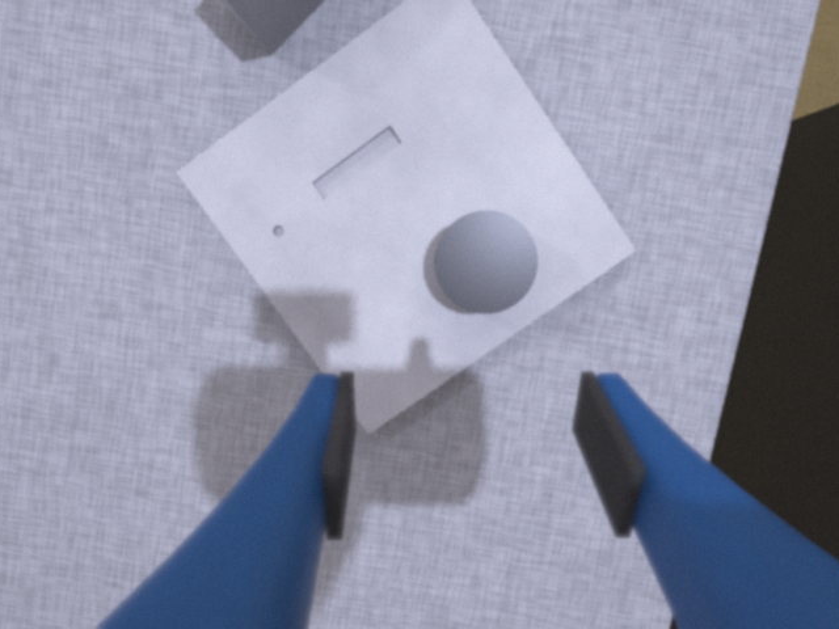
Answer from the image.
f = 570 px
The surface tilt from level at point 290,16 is 90 degrees.
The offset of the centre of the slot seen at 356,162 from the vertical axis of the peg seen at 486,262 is 77 mm.
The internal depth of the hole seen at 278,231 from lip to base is 5 mm.
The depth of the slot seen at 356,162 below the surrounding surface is 5 mm.
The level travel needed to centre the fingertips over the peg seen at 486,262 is 28 mm.
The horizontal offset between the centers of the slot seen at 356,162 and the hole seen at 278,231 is 51 mm.
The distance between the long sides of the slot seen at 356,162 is 10 mm.
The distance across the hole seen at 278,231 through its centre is 6 mm.
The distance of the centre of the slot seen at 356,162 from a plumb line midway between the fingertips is 81 mm.
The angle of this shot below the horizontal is 84 degrees.
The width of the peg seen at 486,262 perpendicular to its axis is 46 mm.
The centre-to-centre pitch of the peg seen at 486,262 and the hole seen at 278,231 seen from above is 100 mm.
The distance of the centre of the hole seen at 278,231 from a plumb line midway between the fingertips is 89 mm.
